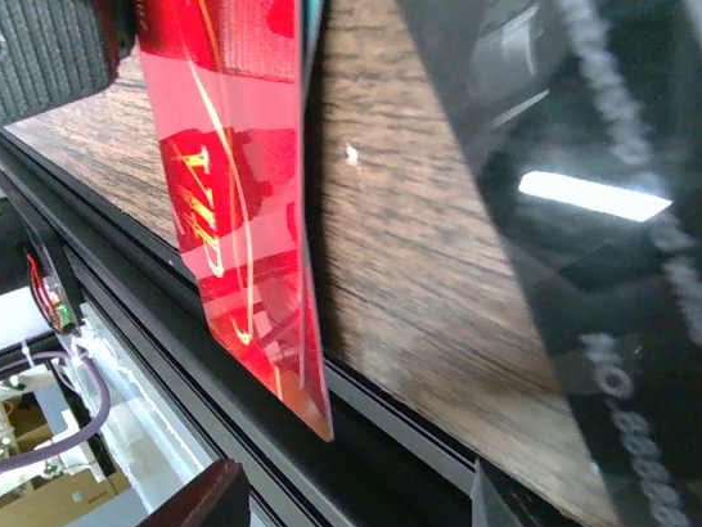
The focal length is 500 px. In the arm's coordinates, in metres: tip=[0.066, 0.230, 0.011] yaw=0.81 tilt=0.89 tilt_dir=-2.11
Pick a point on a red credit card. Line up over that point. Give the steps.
Red credit card: pixel (220, 58)
Spot straight below the gripper: (432, 439)
Error right in the image ≈ -0.031 m
Error up in the image ≈ 0.071 m
Image right, in the arm's axes = (cos(yaw), sin(yaw)) = (cos(0.81), sin(0.81)) = (0.689, 0.724)
Image up, in the arm's axes = (-sin(yaw), cos(yaw)) = (-0.724, 0.689)
Move = error right × image right + error up × image up = -0.031 × (0.689, 0.724) + 0.071 × (-0.724, 0.689) = (-0.073, 0.026) m
New position = tip + move = (0.066, 0.230) + (-0.073, 0.026) = (-0.007, 0.256) m
Length of the move = √((-0.073)² + 0.026²) = 0.077 m
Lined up already (within 0.02 m)? 0.077 ≥ 0.02, so no
